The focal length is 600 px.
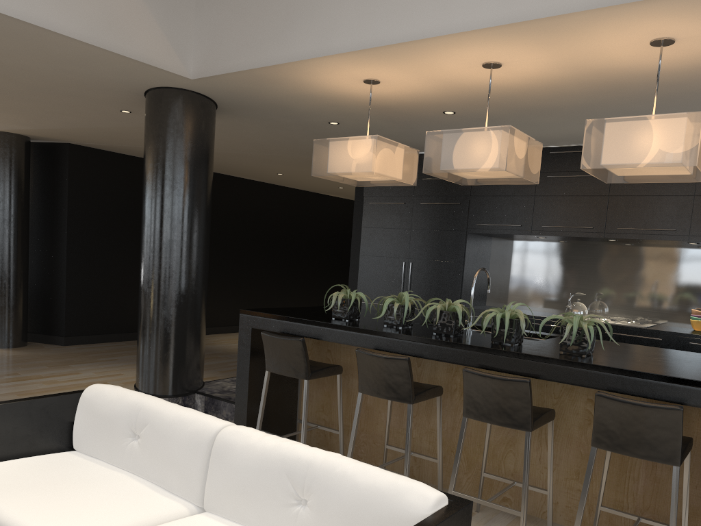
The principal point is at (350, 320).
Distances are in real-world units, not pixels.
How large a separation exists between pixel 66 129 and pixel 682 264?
6.89 metres

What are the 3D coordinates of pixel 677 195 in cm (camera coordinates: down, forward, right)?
(-112, 540, 292)

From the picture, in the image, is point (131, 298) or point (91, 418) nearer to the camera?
point (91, 418)

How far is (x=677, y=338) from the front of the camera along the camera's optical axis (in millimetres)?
5447

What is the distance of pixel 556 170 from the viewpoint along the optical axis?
602cm

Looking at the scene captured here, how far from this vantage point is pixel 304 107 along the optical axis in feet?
17.0

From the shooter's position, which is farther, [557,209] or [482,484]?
[557,209]

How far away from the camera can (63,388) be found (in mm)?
5981

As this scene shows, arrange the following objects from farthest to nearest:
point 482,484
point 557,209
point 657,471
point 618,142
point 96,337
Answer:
point 96,337 → point 557,209 → point 482,484 → point 657,471 → point 618,142

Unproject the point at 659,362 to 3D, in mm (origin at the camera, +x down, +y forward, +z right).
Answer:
(215, 3119, 1595)

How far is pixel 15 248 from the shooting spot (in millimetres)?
7767

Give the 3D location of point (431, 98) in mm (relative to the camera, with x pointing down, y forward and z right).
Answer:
(-1692, 4594, 617)

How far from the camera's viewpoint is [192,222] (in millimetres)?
5056

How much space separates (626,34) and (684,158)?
753 mm

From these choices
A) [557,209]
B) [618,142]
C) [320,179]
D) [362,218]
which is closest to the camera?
[618,142]

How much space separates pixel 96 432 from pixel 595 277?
5410mm

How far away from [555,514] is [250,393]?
7.11ft

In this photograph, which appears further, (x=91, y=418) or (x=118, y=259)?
(x=118, y=259)

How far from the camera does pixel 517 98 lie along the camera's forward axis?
443 centimetres

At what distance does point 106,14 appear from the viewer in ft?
13.0

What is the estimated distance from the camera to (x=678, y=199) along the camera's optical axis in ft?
17.7

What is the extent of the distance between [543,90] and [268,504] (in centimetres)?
344

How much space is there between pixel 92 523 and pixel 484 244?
5713 mm
